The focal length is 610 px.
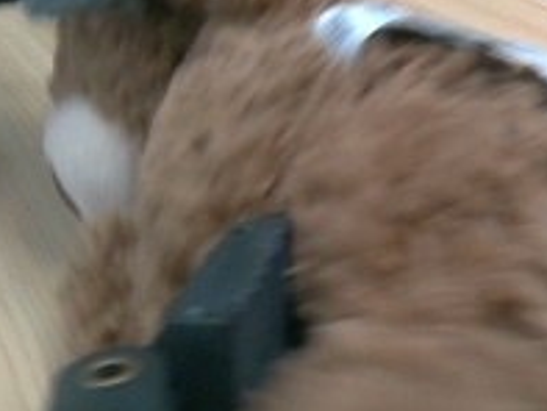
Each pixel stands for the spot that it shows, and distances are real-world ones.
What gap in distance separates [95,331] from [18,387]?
0.05 m

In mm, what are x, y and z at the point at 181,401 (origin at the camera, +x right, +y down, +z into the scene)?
(-10, 23, 74)

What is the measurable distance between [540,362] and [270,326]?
0.04 metres

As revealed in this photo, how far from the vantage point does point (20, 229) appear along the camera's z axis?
0.28 metres

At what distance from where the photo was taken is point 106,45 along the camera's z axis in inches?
8.59

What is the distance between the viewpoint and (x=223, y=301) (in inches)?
3.00

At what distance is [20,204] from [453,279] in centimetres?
25.2

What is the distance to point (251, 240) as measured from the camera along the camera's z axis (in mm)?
93

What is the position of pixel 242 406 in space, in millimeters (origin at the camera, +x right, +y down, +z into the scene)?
(-3, 25, 75)

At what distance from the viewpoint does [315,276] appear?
0.309 feet

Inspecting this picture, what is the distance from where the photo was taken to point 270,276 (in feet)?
0.28

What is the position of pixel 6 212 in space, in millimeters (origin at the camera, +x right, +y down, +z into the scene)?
(-114, 3, 293)

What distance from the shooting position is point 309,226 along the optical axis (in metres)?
0.10

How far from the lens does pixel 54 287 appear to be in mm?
252

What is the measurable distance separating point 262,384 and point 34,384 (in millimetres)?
158

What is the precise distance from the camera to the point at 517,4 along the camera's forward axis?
0.50m
